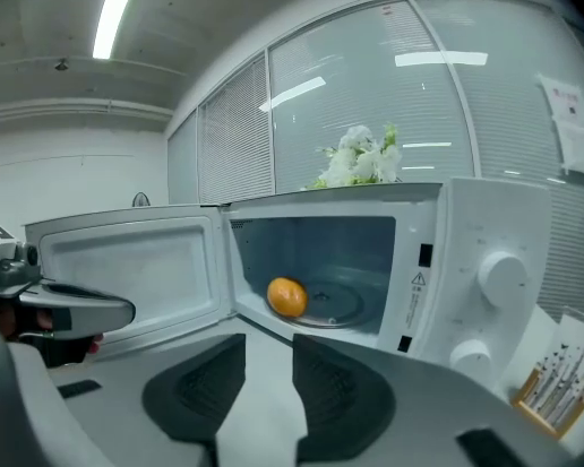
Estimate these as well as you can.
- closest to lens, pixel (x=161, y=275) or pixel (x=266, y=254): pixel (x=161, y=275)
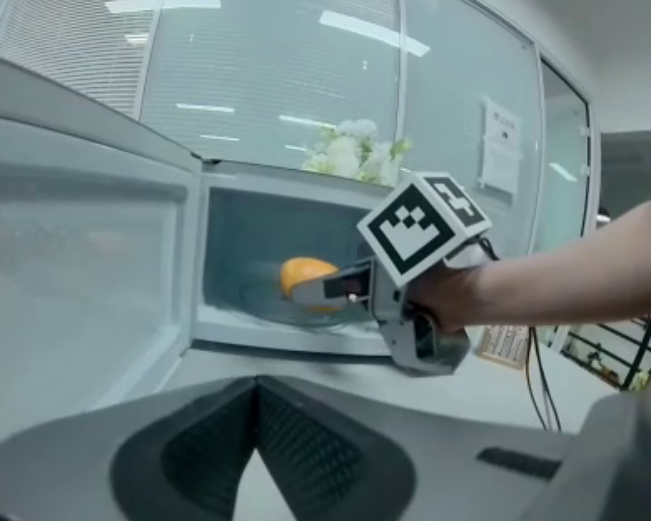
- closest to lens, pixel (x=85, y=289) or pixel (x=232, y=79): pixel (x=85, y=289)
